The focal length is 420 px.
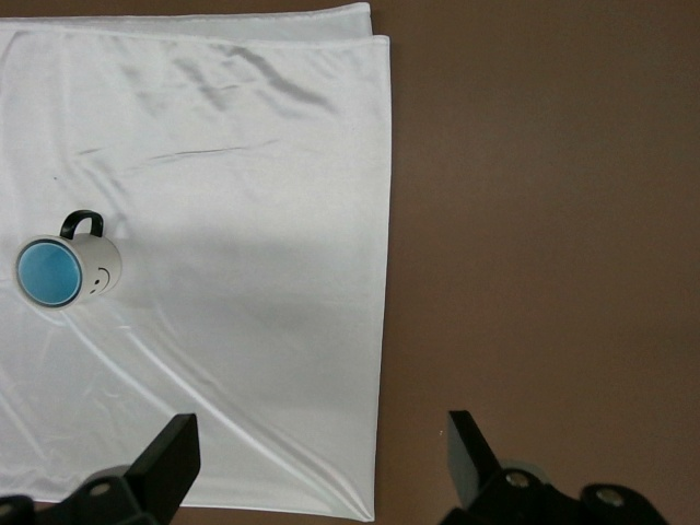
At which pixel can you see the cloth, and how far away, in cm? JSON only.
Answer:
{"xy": [242, 328], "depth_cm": 59.9}

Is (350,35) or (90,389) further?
(90,389)

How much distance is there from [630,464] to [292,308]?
0.529 m

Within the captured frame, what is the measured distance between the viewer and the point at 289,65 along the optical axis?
53.5 cm

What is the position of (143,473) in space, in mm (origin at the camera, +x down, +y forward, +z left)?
(56, 113, 56)

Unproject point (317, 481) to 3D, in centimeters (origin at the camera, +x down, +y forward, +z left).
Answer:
(32.6, 63.1, 5.2)

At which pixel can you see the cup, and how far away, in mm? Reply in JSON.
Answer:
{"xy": [49, 275], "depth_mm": 512}

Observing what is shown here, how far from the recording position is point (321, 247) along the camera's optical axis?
1.879ft

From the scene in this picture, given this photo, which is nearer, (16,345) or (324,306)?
(324,306)

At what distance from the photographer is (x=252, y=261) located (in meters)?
0.582

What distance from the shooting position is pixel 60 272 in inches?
20.11

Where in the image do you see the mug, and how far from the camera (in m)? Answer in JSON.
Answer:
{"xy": [105, 268], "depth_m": 0.557}

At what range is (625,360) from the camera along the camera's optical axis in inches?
22.54

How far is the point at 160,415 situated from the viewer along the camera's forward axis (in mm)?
629

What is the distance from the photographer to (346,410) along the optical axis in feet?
1.999

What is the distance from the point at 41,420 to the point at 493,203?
741mm

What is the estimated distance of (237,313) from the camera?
0.595 m

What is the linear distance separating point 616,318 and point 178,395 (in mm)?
625

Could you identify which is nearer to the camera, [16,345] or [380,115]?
[380,115]

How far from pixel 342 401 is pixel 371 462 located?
4.06 inches
